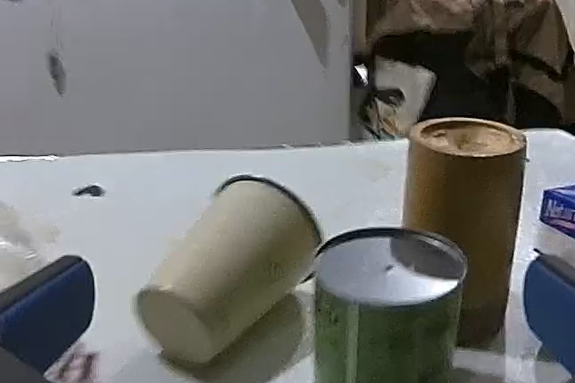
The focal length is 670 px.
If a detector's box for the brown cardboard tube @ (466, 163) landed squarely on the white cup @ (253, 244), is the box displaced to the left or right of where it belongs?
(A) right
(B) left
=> B
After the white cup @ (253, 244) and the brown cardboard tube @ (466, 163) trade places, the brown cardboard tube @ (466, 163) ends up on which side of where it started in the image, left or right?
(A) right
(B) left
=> B
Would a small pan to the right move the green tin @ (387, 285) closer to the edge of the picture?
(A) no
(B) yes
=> A
